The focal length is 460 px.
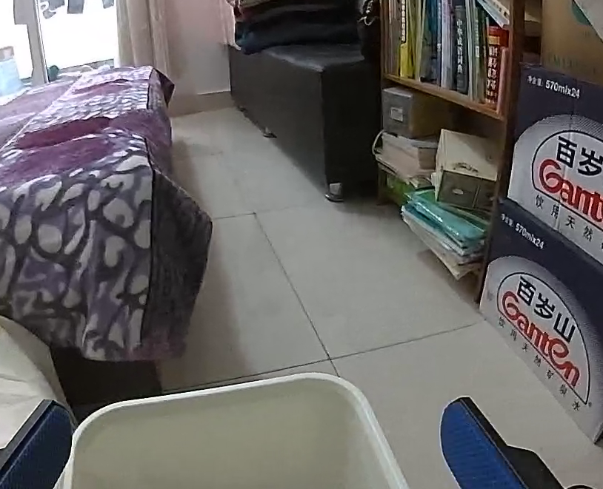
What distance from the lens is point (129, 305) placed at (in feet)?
1.631

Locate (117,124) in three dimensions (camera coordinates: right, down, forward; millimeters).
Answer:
(-313, -212, 726)

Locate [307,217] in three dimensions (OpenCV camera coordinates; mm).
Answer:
(17, -70, 1196)

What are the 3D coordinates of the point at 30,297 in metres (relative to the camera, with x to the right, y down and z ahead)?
(-0.322, 0.060, 0.475)

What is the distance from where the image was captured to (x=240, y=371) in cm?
71.4

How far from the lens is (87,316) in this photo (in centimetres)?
47.4

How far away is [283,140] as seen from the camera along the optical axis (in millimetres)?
1554

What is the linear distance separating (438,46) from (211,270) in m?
0.710

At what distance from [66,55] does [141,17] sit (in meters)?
0.557

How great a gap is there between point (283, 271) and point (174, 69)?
1.777m

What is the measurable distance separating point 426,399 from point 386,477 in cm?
41.6

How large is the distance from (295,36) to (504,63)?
1099mm

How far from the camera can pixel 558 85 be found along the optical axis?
55.6cm

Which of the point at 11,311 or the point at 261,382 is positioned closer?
the point at 261,382

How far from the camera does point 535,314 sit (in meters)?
0.671

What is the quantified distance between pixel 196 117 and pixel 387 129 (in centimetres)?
146.6

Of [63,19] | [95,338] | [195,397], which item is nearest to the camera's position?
[195,397]

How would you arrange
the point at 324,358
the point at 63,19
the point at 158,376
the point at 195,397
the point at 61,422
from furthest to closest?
the point at 63,19
the point at 324,358
the point at 158,376
the point at 195,397
the point at 61,422

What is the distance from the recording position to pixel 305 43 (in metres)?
1.602

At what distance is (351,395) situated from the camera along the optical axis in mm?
330

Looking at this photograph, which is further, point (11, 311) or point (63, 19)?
point (63, 19)

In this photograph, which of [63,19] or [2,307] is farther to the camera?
[63,19]

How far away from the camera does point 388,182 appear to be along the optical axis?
1.197m
